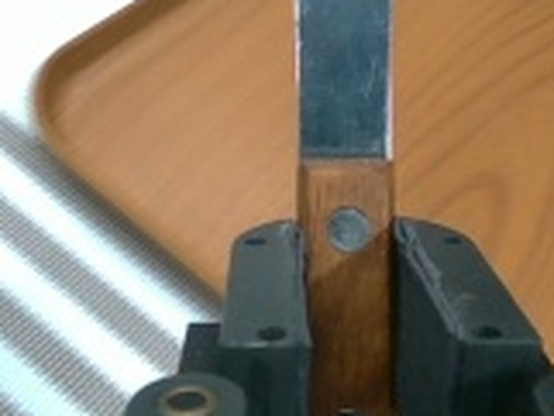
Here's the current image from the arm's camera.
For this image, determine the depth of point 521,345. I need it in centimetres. Point 521,345 sits about 7 cm away.
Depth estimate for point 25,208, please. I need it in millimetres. 241 mm from the camera.
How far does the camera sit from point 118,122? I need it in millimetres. Its depth is about 265 mm.
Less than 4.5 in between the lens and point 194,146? Nope
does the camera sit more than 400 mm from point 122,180 Nope
